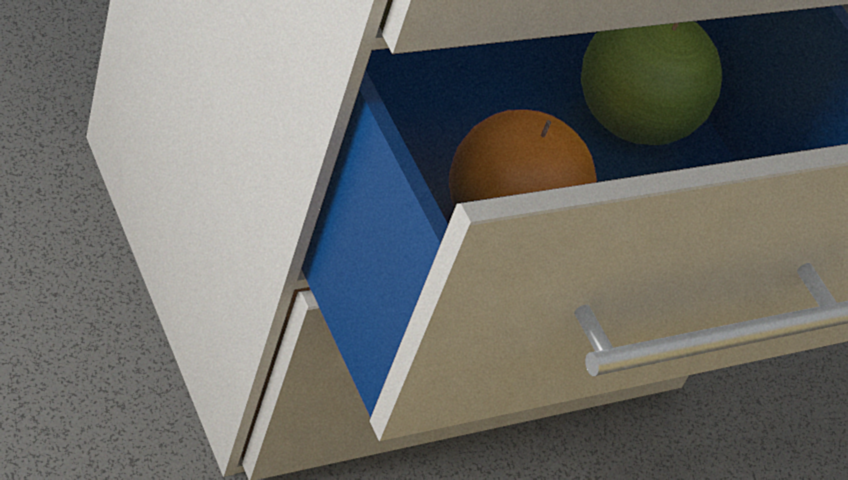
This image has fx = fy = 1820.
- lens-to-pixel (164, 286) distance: 1.088 m
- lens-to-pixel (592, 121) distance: 1.053 m
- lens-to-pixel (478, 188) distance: 0.923 m
